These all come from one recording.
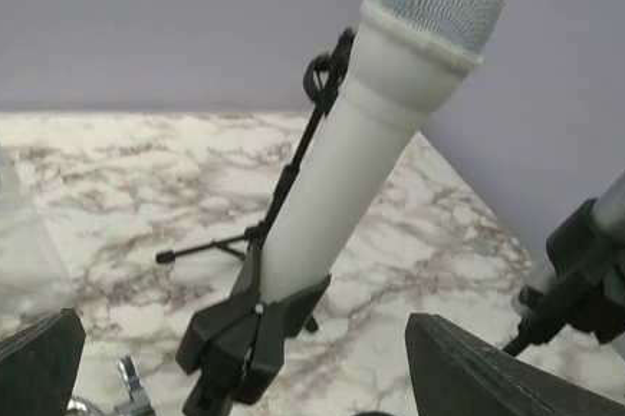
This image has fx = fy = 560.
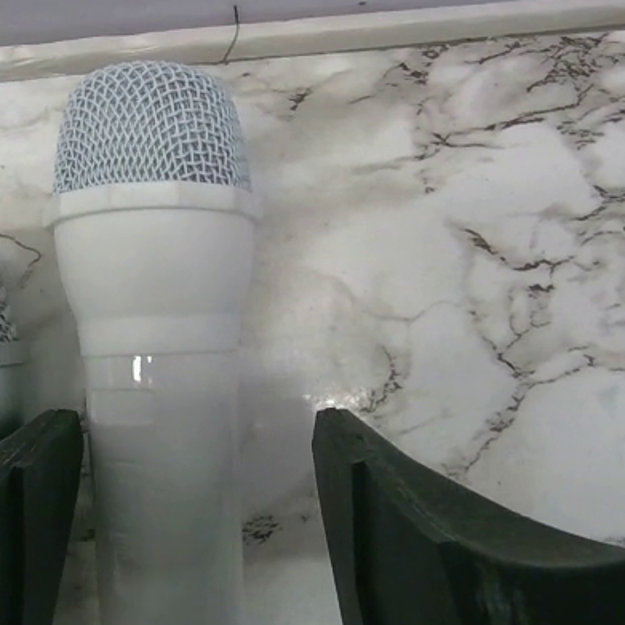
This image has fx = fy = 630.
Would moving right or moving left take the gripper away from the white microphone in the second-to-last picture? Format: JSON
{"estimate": "left"}
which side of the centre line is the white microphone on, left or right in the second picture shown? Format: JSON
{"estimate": "left"}
